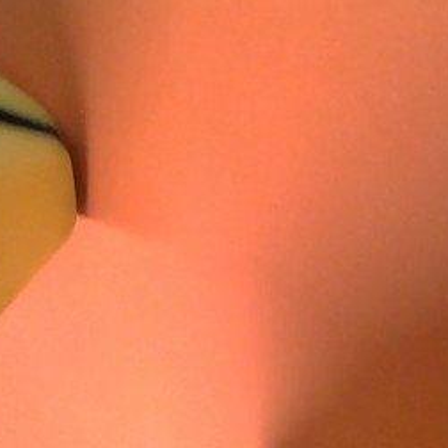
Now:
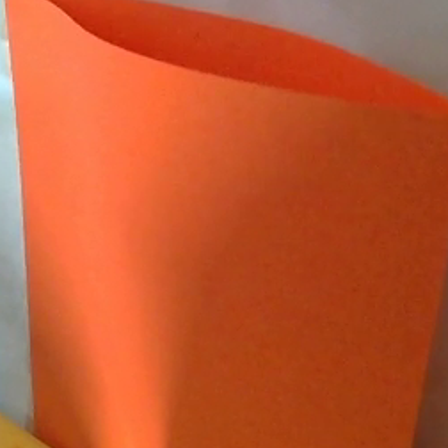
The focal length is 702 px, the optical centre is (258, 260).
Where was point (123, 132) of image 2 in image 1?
out of view
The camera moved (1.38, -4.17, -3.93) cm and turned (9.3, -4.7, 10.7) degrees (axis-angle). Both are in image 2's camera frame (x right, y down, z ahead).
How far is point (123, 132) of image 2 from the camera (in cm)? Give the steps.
Same point in image 1: out of view, so can't triangulate
Estimated depth ≈ 8.9 cm
